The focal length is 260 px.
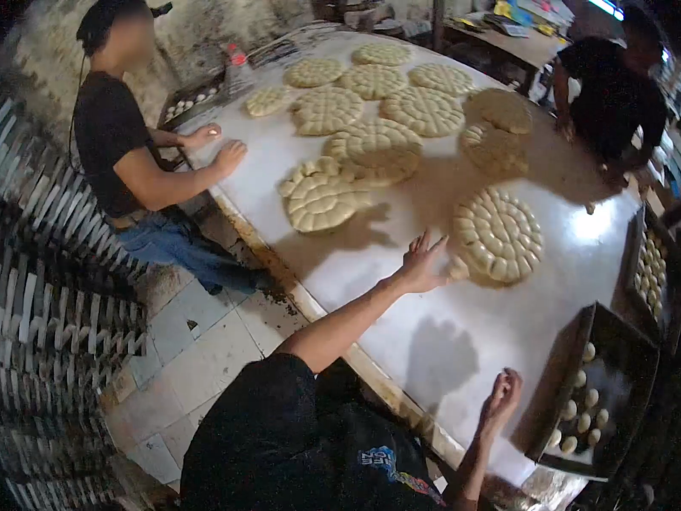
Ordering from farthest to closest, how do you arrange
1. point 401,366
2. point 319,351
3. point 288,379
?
point 401,366 > point 319,351 > point 288,379

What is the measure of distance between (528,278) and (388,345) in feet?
1.226

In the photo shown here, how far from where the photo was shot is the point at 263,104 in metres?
0.886

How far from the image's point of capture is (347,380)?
0.495m

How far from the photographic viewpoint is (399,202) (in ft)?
2.042

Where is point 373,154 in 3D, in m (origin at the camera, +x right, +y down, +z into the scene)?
(0.093, -0.282, 0.685)

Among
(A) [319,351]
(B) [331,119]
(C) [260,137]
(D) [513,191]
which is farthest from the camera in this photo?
(C) [260,137]

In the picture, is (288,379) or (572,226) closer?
(288,379)

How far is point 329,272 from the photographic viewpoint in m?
0.624

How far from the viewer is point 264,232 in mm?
901

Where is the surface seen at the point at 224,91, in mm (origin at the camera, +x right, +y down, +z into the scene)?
(-577, -824, 1026)

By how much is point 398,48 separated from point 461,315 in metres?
1.194

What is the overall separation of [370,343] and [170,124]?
59.36 inches

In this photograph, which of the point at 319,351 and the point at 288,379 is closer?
the point at 288,379

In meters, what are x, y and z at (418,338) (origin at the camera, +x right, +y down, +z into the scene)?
(0.167, 0.175, 0.519)

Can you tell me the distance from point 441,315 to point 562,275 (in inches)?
14.17

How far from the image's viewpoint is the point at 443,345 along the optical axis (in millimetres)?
504

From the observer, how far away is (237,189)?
90.7 cm

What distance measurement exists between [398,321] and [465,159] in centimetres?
48.1

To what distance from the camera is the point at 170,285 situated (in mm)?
1708

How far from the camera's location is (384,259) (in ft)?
2.010

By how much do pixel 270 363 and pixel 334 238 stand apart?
36.6 centimetres

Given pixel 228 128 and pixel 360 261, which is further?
pixel 228 128
